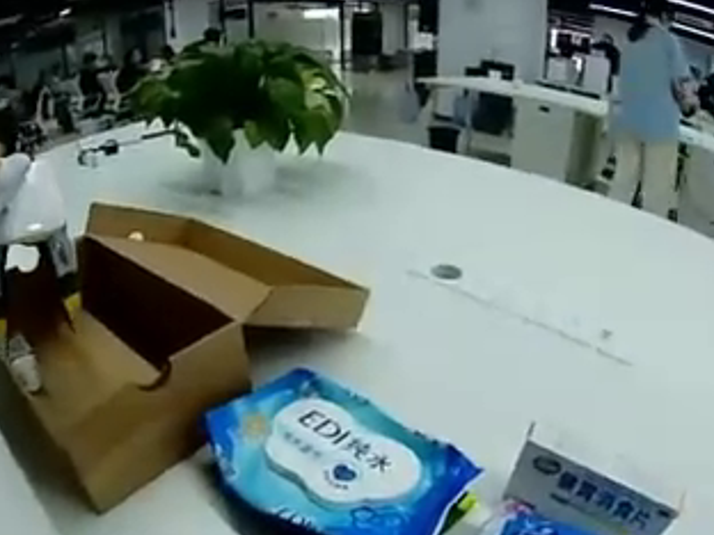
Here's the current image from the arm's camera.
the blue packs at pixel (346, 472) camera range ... 27.7 centimeters.
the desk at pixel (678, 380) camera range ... 42.1 centimeters.
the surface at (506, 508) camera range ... 25.5 centimeters.
